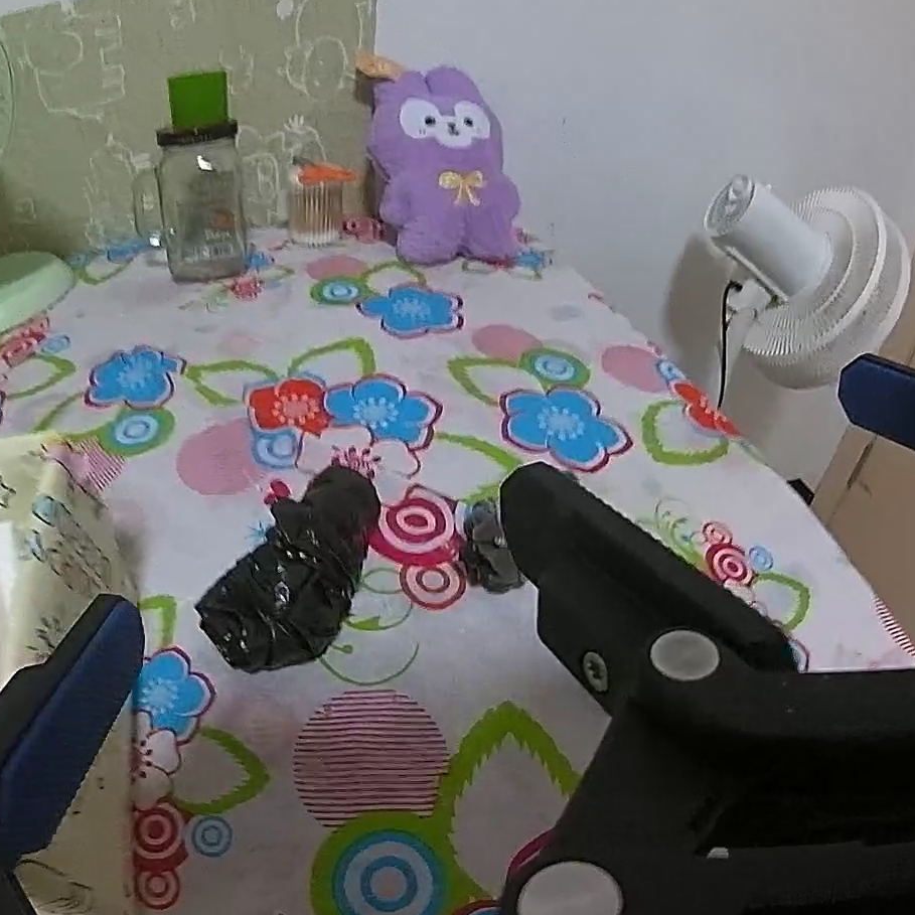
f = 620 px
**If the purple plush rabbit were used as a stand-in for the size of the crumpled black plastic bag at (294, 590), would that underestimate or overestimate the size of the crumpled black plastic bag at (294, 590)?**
Overestimate

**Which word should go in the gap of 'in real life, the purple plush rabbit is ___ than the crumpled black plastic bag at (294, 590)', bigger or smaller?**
Bigger

